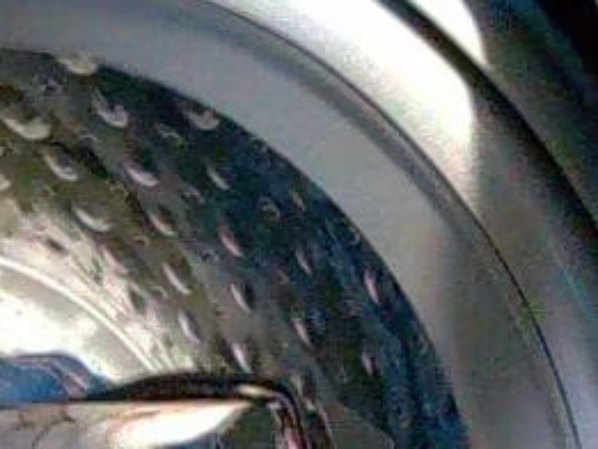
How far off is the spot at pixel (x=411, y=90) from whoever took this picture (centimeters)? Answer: Approx. 32.0 centimeters.
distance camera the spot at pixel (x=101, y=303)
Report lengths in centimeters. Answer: Approx. 59.0 centimeters.
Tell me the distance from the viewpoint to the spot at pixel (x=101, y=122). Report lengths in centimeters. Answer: Approx. 44.7 centimeters.
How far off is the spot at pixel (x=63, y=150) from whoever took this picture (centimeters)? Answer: Approx. 47.9 centimeters.
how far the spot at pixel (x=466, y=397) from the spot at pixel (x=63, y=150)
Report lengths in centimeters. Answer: Approx. 24.1 centimeters.
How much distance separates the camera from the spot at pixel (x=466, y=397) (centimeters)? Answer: Approx. 38.0 centimeters.
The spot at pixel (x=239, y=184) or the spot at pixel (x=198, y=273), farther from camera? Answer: The spot at pixel (x=198, y=273).
